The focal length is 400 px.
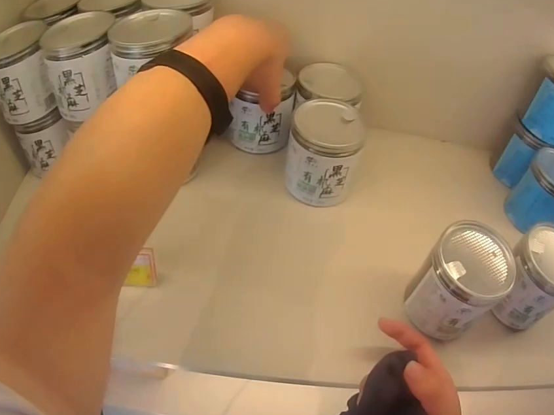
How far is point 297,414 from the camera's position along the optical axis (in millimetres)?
668

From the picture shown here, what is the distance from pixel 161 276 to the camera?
41.0cm

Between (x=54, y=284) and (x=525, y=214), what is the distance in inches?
20.40

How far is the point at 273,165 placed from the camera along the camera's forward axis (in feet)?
1.67

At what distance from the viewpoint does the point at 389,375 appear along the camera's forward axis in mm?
295

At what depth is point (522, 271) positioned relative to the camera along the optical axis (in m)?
0.34

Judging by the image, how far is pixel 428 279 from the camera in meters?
0.35

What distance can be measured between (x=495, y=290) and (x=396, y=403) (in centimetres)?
13.6

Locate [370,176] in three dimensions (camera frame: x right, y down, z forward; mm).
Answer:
(120, -41, 509)

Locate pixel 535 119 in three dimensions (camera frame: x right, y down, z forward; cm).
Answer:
(33.1, -12.4, 43.8)

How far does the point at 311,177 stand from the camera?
17.35 inches

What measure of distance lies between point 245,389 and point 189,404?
0.346ft

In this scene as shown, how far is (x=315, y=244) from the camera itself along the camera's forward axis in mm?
445

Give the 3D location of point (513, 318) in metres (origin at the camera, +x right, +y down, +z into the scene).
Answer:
(0.257, 0.116, 0.372)

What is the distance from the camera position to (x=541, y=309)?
1.126 feet
